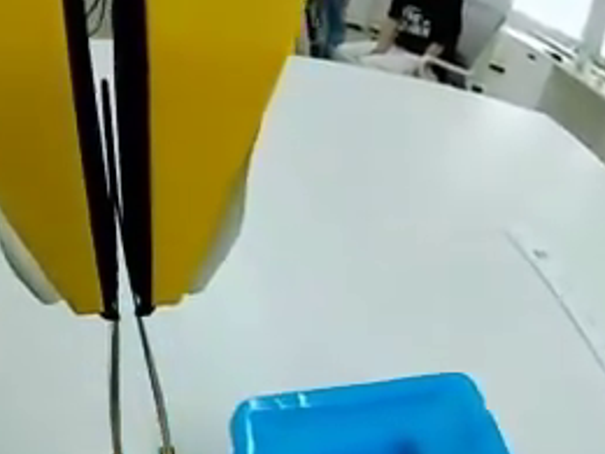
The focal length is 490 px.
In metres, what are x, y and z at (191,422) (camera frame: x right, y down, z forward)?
(-0.049, 0.092, 0.215)

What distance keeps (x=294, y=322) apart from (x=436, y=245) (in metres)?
0.176

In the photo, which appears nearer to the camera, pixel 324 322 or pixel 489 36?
pixel 324 322

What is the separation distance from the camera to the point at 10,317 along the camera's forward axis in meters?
0.227

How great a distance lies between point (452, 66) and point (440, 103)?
1462 mm

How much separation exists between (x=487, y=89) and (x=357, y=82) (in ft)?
10.101

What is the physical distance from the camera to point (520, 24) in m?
4.244

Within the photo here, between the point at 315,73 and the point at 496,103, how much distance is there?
444 mm

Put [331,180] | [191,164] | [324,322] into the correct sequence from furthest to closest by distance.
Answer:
1. [331,180]
2. [324,322]
3. [191,164]

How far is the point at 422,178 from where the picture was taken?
0.514 metres

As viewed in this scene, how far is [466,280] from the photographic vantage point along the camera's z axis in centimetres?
38.5

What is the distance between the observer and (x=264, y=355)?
26.4 centimetres

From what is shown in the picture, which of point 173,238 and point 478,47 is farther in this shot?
point 478,47

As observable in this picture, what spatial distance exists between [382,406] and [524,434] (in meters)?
0.140

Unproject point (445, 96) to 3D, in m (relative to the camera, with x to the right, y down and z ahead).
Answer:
(0.264, -0.228, 0.833)

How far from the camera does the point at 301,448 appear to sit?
205 millimetres

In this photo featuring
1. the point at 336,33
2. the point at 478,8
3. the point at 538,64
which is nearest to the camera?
the point at 478,8

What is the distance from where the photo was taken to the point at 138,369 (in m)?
0.229

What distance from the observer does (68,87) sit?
48 millimetres

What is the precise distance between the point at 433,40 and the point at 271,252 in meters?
2.098

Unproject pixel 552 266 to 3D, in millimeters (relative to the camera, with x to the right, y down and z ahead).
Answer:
(260, 32, 456)

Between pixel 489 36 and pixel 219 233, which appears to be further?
pixel 489 36

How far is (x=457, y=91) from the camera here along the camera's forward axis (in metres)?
0.891
